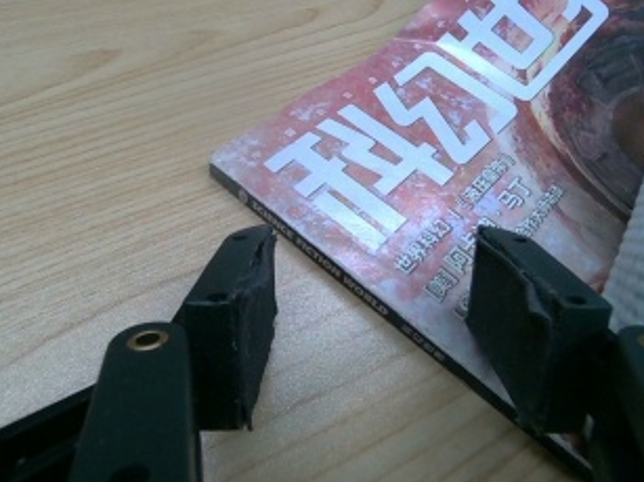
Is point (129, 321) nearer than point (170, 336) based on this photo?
No

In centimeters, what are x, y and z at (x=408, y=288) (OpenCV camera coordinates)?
(2.1, 1.2, 11.2)

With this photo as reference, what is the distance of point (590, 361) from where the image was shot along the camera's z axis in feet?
0.217

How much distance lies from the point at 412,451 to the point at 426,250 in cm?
4.7

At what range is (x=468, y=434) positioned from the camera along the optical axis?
0.098 meters

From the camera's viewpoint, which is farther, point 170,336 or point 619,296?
point 619,296

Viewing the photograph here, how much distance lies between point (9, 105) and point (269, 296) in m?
0.110

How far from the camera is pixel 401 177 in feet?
0.432

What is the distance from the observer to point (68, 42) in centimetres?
15.8

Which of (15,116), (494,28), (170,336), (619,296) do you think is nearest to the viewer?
(170,336)

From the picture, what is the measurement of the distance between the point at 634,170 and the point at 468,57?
0.068 metres

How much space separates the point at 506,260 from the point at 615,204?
0.064 metres

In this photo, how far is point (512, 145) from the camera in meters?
0.135

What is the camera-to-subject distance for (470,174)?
12.5cm

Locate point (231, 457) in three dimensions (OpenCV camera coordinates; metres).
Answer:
(-0.018, 0.043, 0.090)

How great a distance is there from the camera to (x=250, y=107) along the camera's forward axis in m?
0.150

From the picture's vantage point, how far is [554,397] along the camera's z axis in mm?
68
